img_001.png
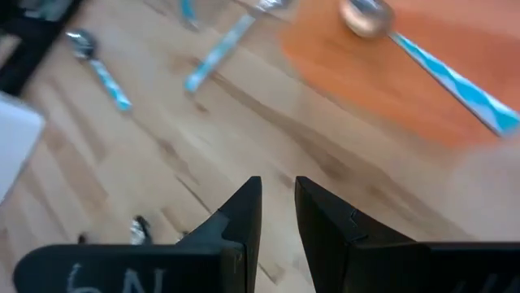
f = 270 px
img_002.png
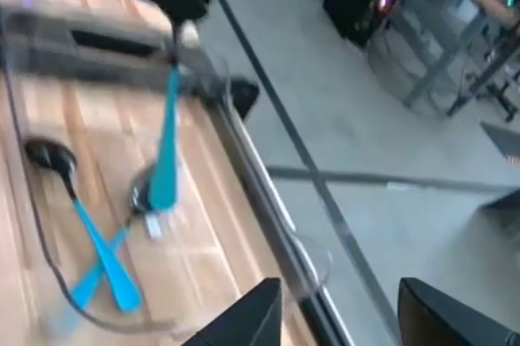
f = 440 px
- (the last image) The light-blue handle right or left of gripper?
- left
